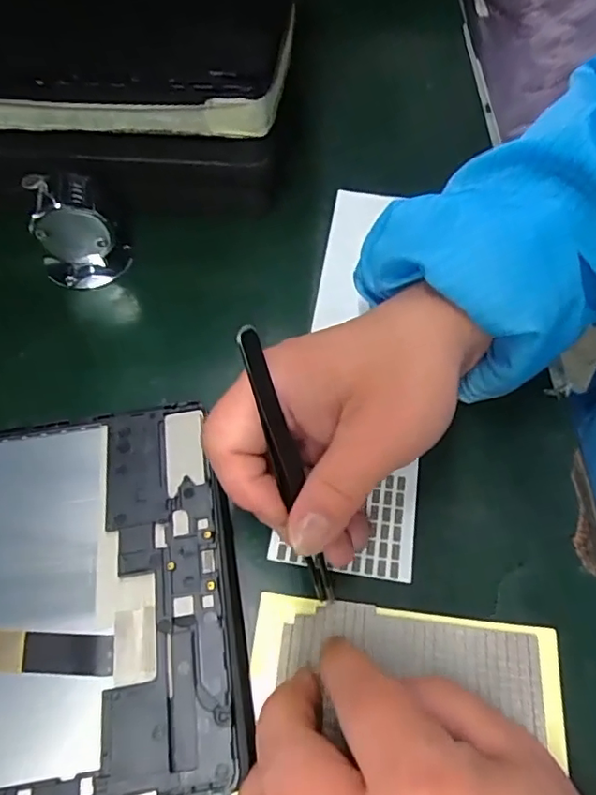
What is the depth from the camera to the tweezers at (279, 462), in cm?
21.1
